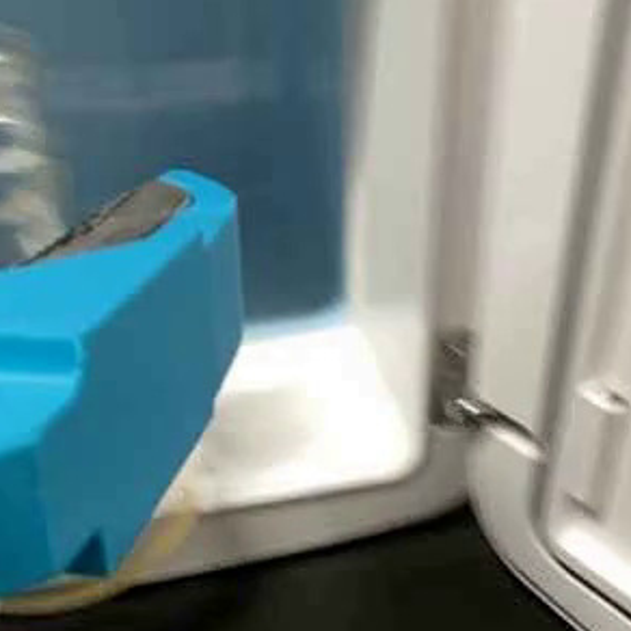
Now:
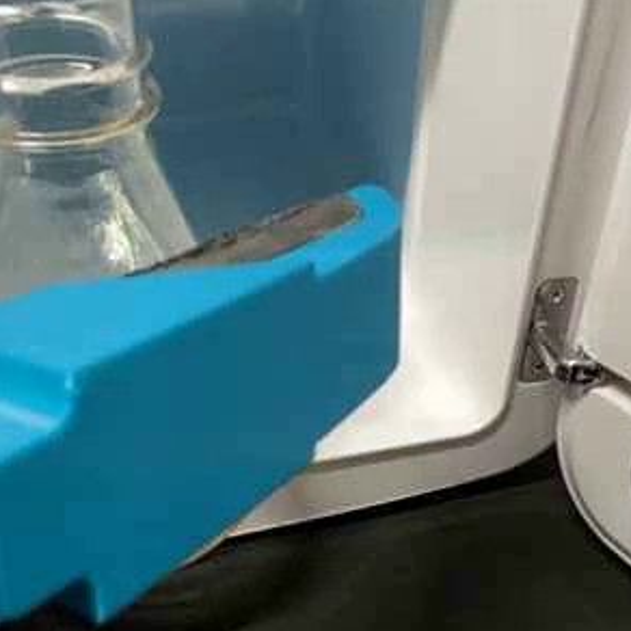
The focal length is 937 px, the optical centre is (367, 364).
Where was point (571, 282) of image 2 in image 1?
[471, 336]
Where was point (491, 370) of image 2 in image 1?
[407, 416]
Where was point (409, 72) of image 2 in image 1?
[343, 149]
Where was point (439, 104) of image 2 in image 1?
[365, 176]
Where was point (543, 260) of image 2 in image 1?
[441, 311]
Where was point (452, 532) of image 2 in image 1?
[382, 573]
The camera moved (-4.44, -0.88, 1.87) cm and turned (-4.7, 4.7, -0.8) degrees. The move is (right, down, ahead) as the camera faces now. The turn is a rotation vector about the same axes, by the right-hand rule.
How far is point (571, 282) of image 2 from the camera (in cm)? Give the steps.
In image 1: (471, 336)
Lens distortion: small
Corrected for the turn = (471, 336) rotated by (4.7, -4.7, 0.8) degrees = (395, 260)
Disparity in x = 395 - 571 = -176 px
Pixels from centre = 395 - 367 = 28 px
Depth = (focal length × move right - pixels from centre × move ahead) / disparity = (937 × (-4.44) - 28 × 1.87) / (-176) = (-4160.28 - 52.36) / (-176) = -4212.64 / (-176) = 23.9 cm
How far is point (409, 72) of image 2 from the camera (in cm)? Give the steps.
In image 1: (343, 149)
Lens distortion: small
Corrected for the turn = (343, 149) rotated by (4.7, -4.7, 0.8) degrees = (268, 64)
Disparity in x = 268 - 409 = -141 px
Pixels from centre = 268 - 367 = -99 px
Depth = (focal length × move right - pixels from centre × move ahead) / disparity = (937 × (-4.44) - (-99) × 1.87) / (-141) = (-4160.28 - (-185.13)) / (-141) = -3975.15 / (-141) = 28.2 cm
